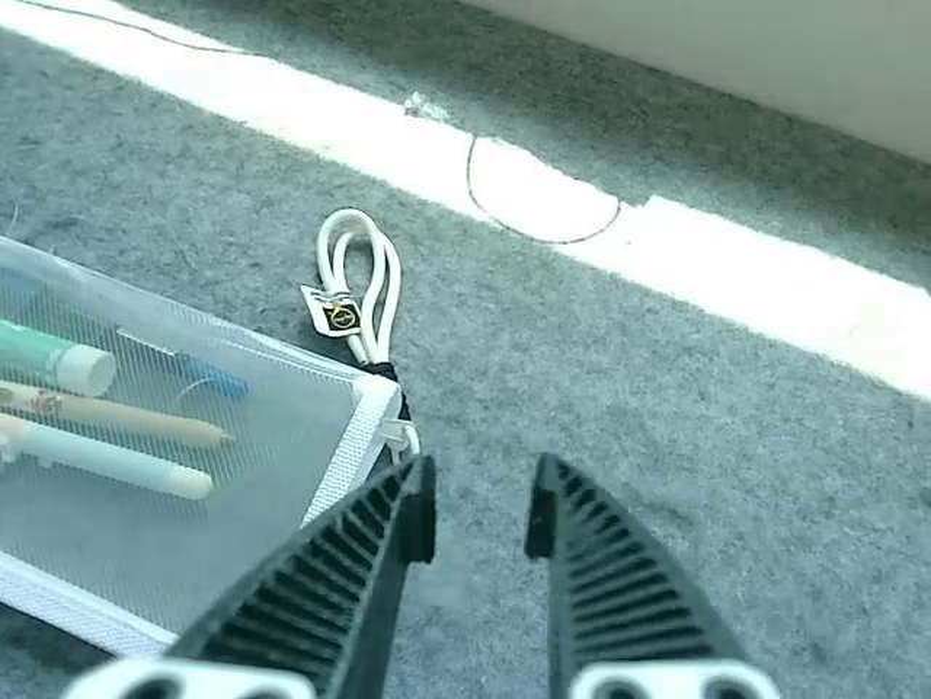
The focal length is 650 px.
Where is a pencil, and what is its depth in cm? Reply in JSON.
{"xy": [124, 415], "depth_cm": 26.7}
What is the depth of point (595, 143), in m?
0.419
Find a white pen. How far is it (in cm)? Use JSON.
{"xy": [102, 453], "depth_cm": 25.7}
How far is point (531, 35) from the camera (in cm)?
46.9
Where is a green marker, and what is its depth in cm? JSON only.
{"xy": [44, 354], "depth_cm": 26.1}
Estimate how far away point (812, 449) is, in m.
0.322
